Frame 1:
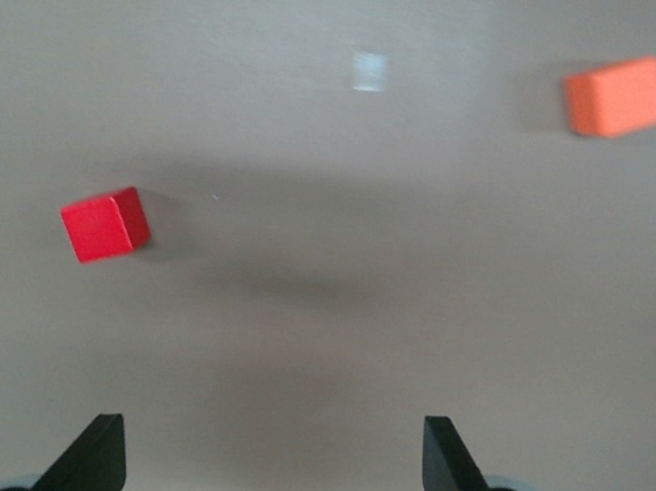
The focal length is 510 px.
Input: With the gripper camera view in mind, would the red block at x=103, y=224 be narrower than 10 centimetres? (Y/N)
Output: Y
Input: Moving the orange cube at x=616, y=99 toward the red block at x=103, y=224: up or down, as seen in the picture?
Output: down
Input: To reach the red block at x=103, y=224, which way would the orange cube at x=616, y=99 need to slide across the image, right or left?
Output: left
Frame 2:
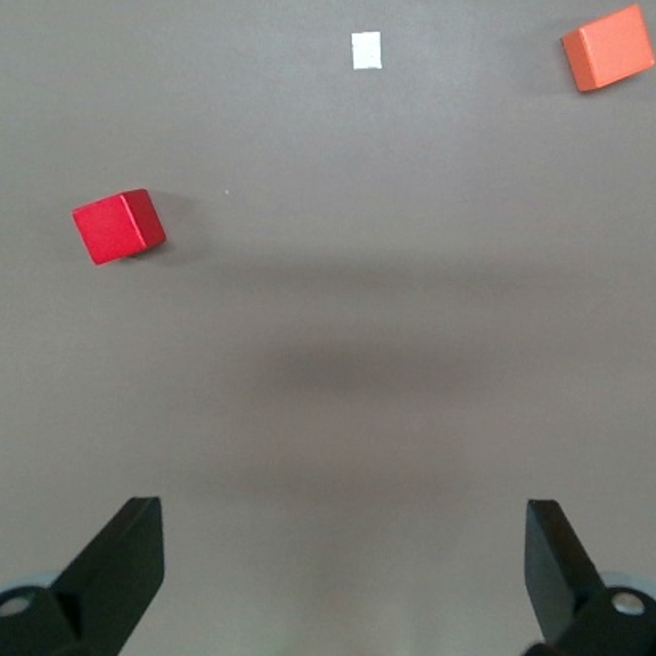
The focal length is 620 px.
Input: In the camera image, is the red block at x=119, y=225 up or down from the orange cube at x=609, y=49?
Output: down
